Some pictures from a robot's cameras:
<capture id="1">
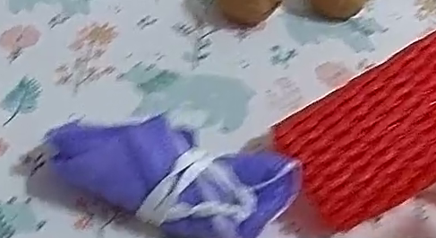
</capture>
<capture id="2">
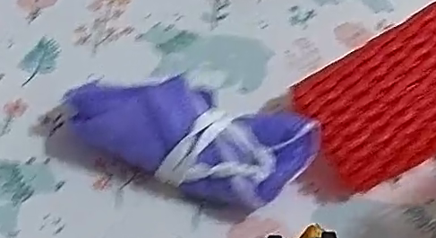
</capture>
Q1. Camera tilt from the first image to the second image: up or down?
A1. down

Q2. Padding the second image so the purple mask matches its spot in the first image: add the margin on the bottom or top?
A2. top

